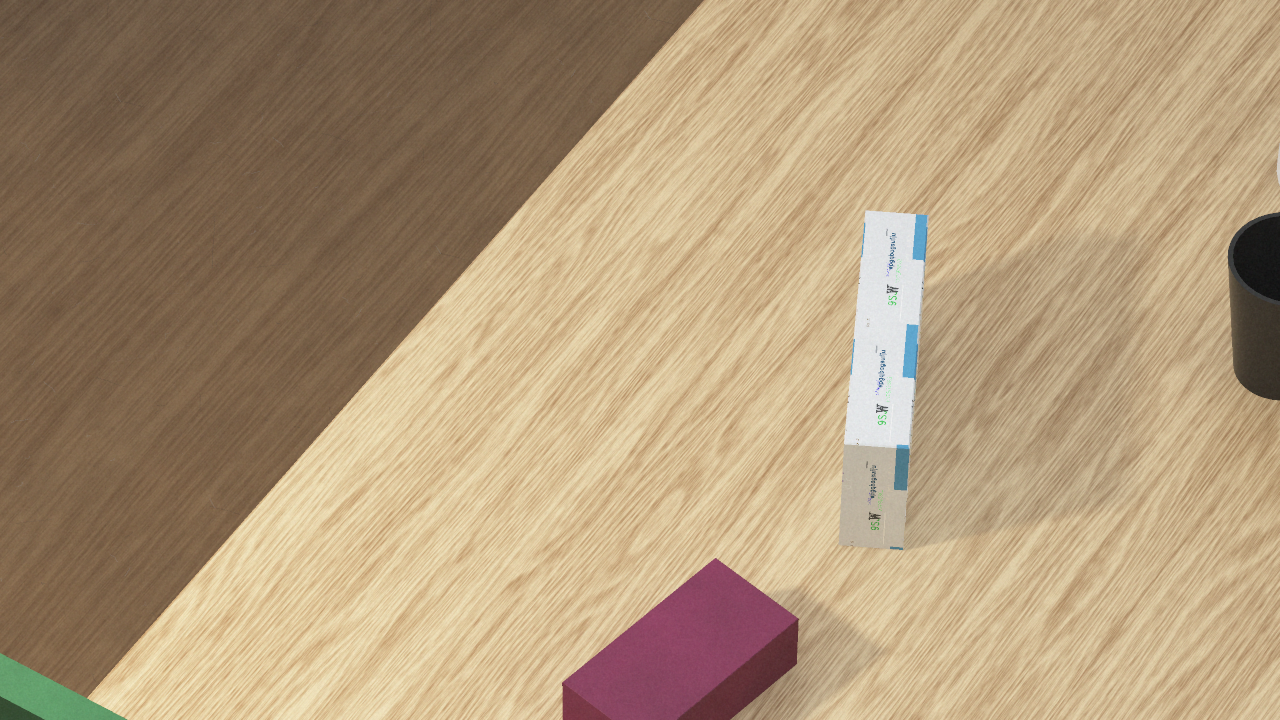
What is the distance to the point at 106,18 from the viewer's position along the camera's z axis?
4489mm

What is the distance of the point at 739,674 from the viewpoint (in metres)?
3.091

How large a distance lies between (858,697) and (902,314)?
222mm

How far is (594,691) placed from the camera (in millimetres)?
3075

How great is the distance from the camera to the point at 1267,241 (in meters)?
3.250

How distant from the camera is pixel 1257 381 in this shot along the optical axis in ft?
10.700

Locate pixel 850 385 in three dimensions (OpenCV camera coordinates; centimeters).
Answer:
(11.6, 1.4, 315.8)

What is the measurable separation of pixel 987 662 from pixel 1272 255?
305mm

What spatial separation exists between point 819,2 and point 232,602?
1.896 feet

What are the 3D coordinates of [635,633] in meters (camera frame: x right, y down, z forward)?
(-0.002, 0.148, 3.101)

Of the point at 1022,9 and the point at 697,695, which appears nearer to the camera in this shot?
the point at 697,695

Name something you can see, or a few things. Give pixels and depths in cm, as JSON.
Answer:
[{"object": "box", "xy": [883, 380], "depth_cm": 316.0}]

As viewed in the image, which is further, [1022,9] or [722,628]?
[1022,9]

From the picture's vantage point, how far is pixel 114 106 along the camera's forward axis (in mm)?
4425

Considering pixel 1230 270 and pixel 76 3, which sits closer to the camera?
pixel 1230 270

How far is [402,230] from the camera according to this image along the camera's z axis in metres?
4.341

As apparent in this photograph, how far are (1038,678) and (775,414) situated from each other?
0.777ft

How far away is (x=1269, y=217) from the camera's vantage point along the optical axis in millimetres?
3239
